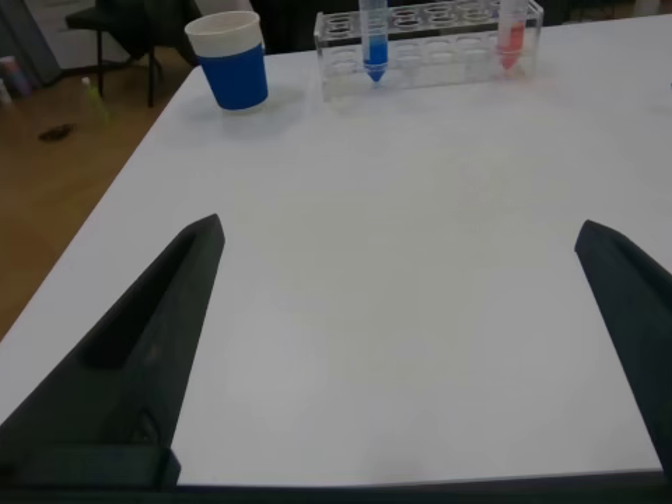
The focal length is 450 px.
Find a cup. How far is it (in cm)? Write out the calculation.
Pixel: (223, 34)
Endpoints: (200, 64), (264, 57)
Apparent size = sqrt((264 - 200)^2 + (64 - 57)^2) = 64 px
Real size: about 6.6 cm
Depth = focal length * real size / apparent size = 450 * 6.6 / 64 = 46.4 cm
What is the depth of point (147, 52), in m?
2.44
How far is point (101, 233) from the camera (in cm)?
37.1
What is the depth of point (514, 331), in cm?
26.5
